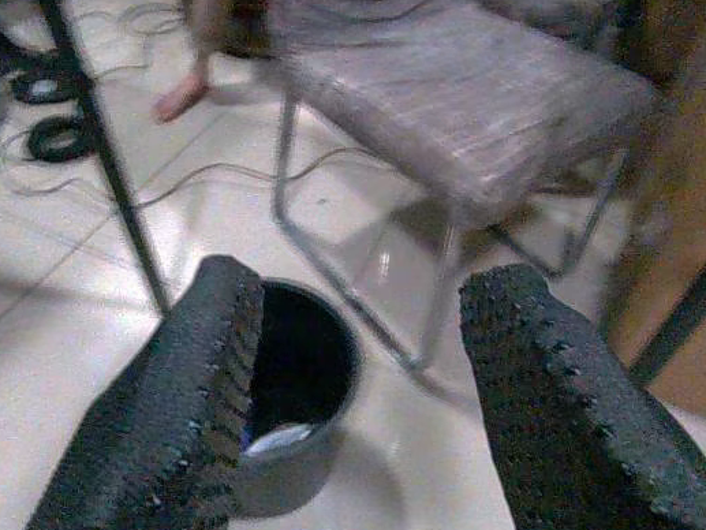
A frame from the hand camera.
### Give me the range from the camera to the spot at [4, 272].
0.998 metres

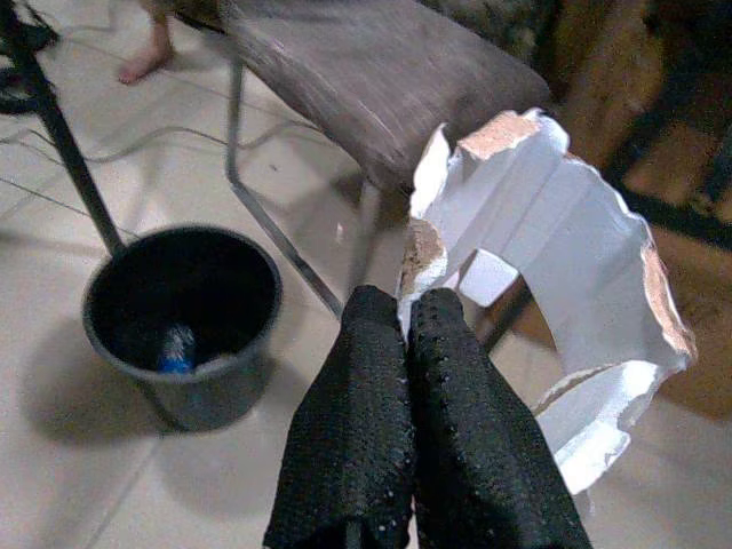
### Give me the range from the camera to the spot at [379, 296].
0.087 metres

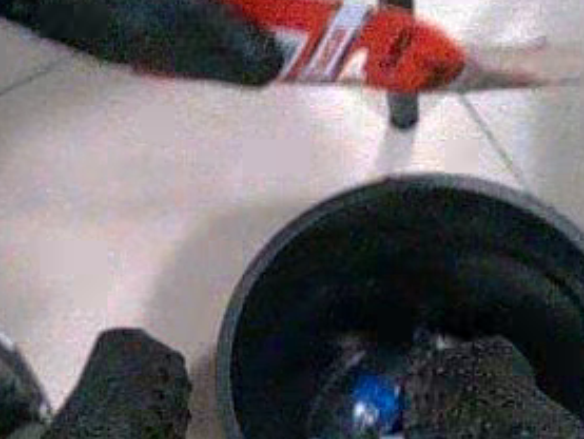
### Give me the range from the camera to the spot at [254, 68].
0.191 metres

